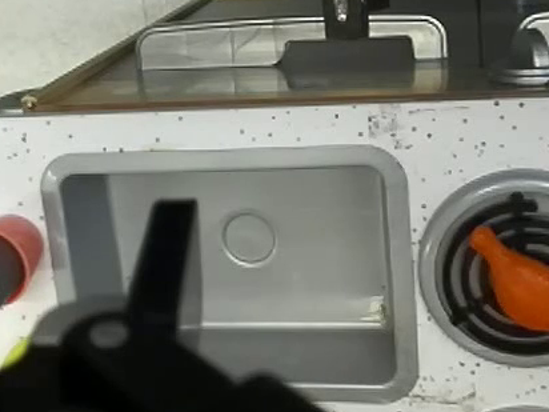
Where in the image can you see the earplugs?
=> not in the image
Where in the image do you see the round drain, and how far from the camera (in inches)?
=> 249,238, 28.9 inches
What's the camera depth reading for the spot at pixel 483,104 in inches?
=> 23.2 inches
